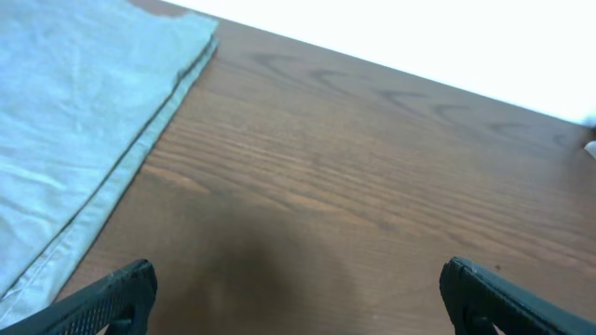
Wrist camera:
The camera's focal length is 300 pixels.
Is the fabric seen at <102, 60> on the gripper's right or left side? Use a full sentence.
=> Horizontally, the fabric seen at <102, 60> is offset from the gripper to the left.
Depth of the fabric seen at <102, 60> from the viewer? Give it in meters. Use a full sentence.
=> The camera is separated from the fabric seen at <102, 60> by 0.320 m.
up or down, tool frame, gripper line to the fabric seen at <102, 60>, how far
Give it in meters. Use a full sentence.
=> The TCP, moving up or down in the tool frame to center on the fabric seen at <102, 60>, needs to go 0.034 m up.
